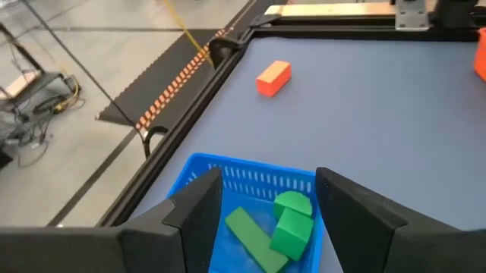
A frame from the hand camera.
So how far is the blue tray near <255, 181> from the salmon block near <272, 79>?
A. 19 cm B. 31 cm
A

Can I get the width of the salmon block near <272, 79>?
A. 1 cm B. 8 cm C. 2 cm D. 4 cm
D

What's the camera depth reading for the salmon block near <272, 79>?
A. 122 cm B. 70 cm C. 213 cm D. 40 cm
D

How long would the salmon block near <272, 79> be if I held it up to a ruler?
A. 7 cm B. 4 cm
A

